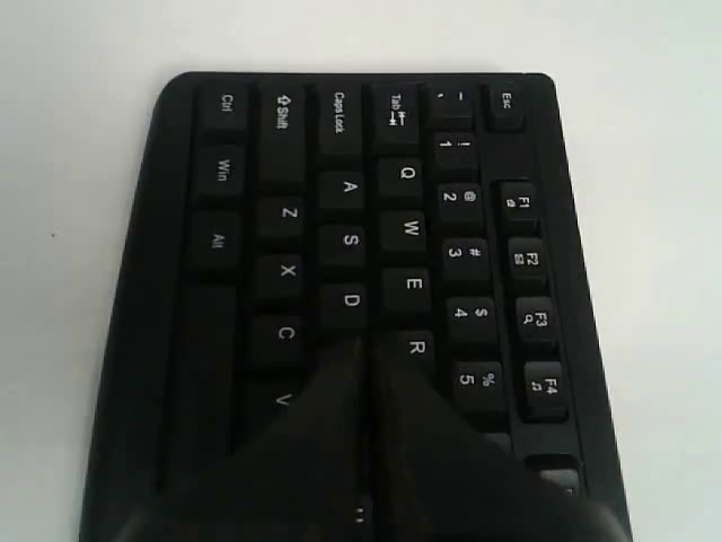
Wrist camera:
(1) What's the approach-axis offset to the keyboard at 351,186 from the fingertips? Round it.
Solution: About 3 inches, forward only.
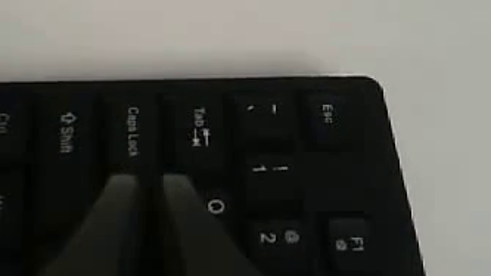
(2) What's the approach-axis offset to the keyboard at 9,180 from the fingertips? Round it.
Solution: About 3 inches, forward only.
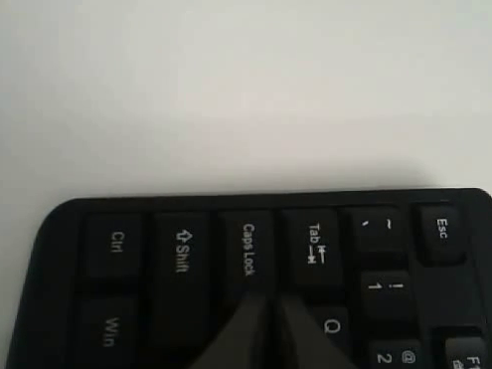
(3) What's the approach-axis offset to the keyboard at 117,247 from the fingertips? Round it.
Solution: About 1 inch, forward only.
